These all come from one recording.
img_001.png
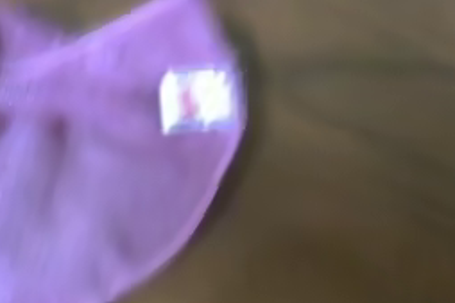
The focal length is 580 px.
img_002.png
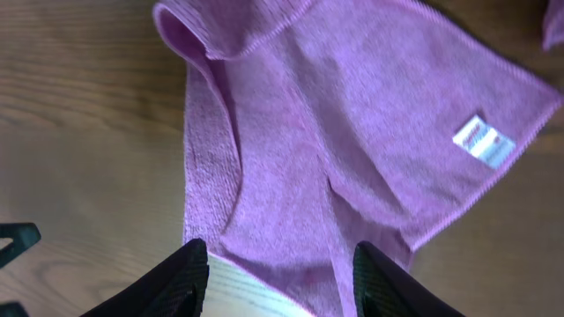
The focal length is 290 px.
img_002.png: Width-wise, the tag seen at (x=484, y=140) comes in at 2 centimeters.
